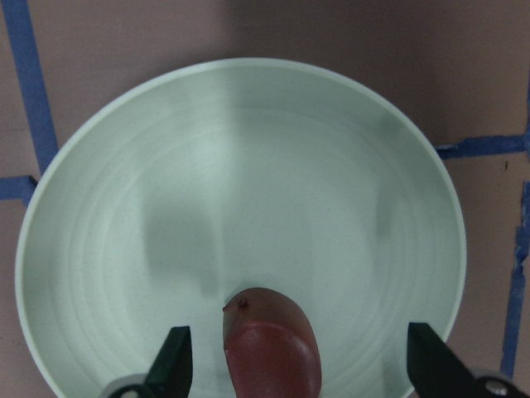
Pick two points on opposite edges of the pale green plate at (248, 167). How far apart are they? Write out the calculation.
True size ≈ 18.5 cm
Edge pixels: (22, 228), (464, 228)
Apparent size = 464 - 22 = 442 px
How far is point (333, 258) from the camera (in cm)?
19.6
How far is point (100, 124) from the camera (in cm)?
14.3
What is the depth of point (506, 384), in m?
0.103
